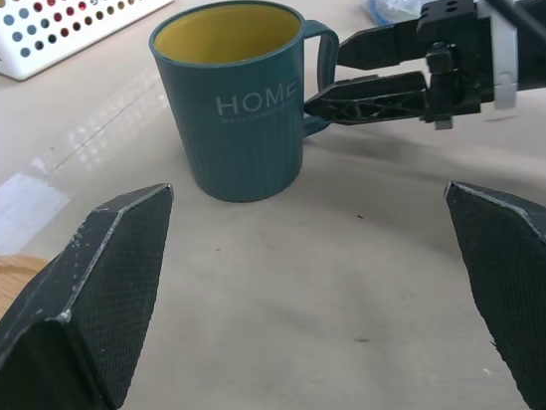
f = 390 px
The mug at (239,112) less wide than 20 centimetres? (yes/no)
yes
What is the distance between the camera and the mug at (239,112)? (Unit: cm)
19.2 centimetres
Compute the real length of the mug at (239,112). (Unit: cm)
11.6 centimetres
